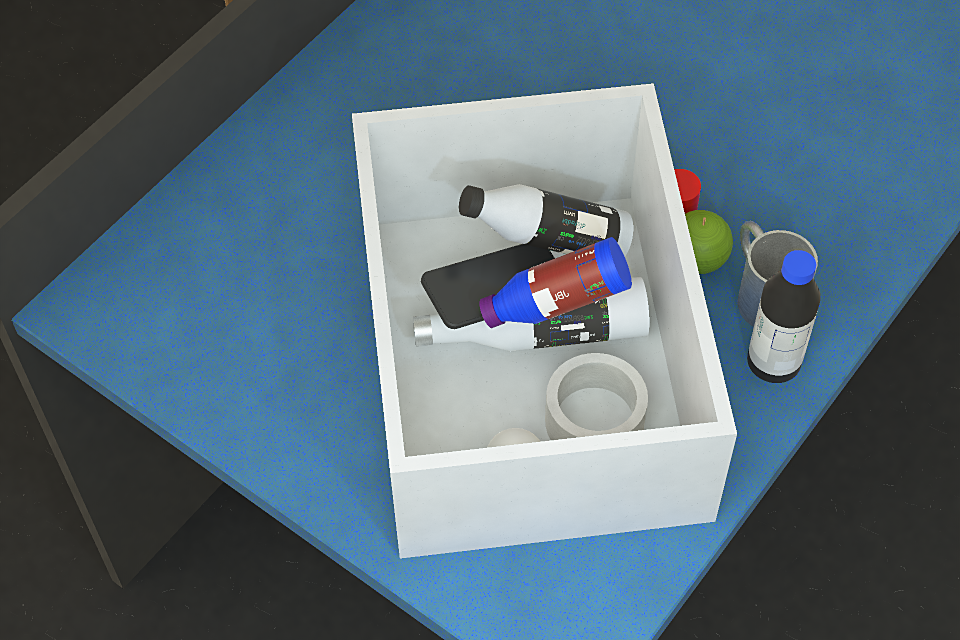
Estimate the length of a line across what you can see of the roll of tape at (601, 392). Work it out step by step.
True size ≈ 9.7 cm
Opposite edges: (546, 399), (646, 388)
Apparent size = sqrt((646 - 546)^2 + (399 - 388)^2) = 101 px
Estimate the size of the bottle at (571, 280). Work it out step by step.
True size ≈ 14.5 cm
Opposite edges: (482, 314), (625, 261)
Apparent size = sqrt((625 - 482)^2 + (314 - 261)^2) = 153 px
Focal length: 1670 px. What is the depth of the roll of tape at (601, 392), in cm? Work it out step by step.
Distance from the camera = focal length * true size / apparent size = 1670 * 9.7 / 101 = 160.4 cm
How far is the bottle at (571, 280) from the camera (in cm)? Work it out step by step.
Distance from the camera = focal length * true size / apparent size = 1670 * 14.5 / 153 = 158.3 cm
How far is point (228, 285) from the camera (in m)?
1.734
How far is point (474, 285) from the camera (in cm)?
162.2
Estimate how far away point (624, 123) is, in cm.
168.1
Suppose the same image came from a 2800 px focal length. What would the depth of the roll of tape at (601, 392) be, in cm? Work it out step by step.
Distance from the camera = focal length * true size / apparent size = 2800 * 9.7 / 101 = 268.9 cm
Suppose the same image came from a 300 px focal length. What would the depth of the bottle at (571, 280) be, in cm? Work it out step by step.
Distance from the camera = focal length * true size / apparent size = 300 * 14.5 / 153 = 28.4 cm
